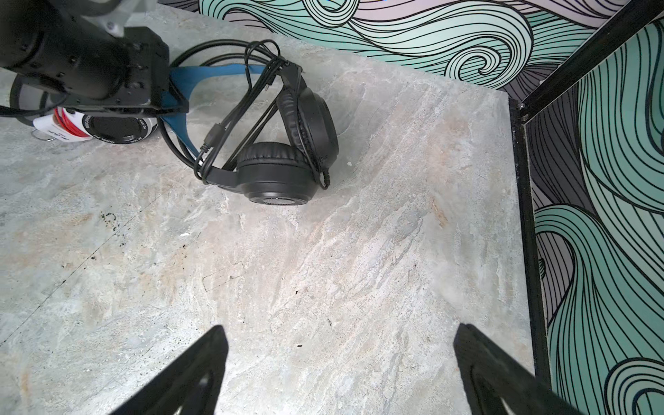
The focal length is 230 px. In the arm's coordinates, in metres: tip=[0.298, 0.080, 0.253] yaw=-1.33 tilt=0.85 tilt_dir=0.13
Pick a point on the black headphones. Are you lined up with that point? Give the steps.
Black headphones: at (284, 158)
Where the gripper would land if lowered straight down: (317, 312)
Gap right in the image ≈ -0.047 m
Gap up in the image ≈ 0.159 m
Image right, in the arm's axes = (cos(yaw), sin(yaw)) = (cos(-1.33), sin(-1.33)) = (0.238, -0.971)
Image up, in the arm's axes = (-sin(yaw), cos(yaw)) = (0.971, 0.238)
Move = gap right * image right + gap up * image up = -0.047 * (0.238, -0.971) + 0.159 * (0.971, 0.238) = (0.143, 0.083) m
Target = tip + move = (0.298, 0.080) + (0.143, 0.083) = (0.441, 0.163) m
Distance to move = sqrt(0.143^2 + 0.083^2) = 0.165 m
Lined up (within 0.02 m)? 0.165 >= 0.02, so no
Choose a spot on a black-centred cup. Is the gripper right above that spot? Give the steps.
Black-centred cup: at (114, 130)
Where the gripper would land if lowered straight down: (317, 312)
Gap right in the image ≈ -0.293 m
Gap up in the image ≈ 0.227 m
Image right, in the arm's axes = (cos(yaw), sin(yaw)) = (cos(-1.33), sin(-1.33)) = (0.238, -0.971)
Image up, in the arm's axes = (-sin(yaw), cos(yaw)) = (0.971, 0.238)
Move = gap right * image right + gap up * image up = -0.293 * (0.238, -0.971) + 0.227 * (0.971, 0.238) = (0.151, 0.339) m
Target = tip + move = (0.298, 0.080) + (0.151, 0.339) = (0.449, 0.419) m
Distance to move = sqrt(0.151^2 + 0.339^2) = 0.371 m
Lined up (within 0.02 m)? 0.371 >= 0.02, so no
